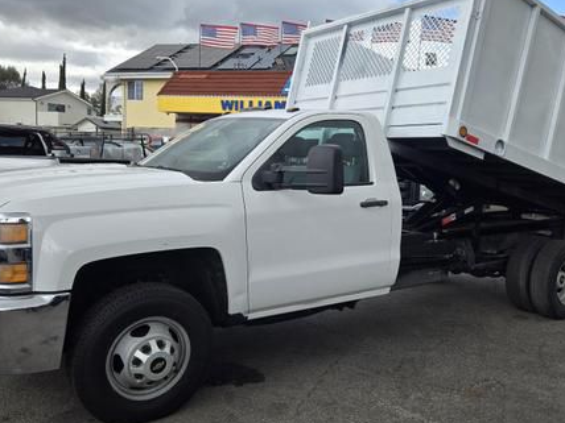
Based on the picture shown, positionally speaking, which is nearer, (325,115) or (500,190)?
(325,115)

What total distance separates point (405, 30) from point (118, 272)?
3.33m

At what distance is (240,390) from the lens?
4.55 m

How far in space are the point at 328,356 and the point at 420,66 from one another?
2615 millimetres

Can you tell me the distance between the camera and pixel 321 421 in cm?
407

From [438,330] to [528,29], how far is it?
292 cm

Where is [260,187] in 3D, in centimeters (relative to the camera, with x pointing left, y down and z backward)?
(14, -16, -430)

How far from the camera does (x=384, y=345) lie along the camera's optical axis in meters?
5.59

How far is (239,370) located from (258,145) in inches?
68.7

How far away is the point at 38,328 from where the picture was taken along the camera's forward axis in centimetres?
359

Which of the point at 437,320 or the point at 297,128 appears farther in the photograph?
the point at 437,320

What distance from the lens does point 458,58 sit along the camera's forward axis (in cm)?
500

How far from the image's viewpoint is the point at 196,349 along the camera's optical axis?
408 centimetres

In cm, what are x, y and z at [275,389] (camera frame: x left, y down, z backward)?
(5, 127, -459)

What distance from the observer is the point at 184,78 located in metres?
25.9

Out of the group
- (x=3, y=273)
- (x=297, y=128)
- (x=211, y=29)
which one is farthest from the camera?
(x=211, y=29)

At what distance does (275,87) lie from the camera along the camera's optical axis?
23.5 metres

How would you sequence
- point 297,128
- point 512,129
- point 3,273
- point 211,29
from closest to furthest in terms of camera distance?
point 3,273
point 297,128
point 512,129
point 211,29

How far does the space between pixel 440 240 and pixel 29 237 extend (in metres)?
3.86

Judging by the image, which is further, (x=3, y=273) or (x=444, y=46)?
(x=444, y=46)

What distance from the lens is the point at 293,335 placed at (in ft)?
19.3

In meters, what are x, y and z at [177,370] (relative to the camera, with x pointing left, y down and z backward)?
(0.65, 1.00, -4.09)

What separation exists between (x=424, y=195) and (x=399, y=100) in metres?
4.46
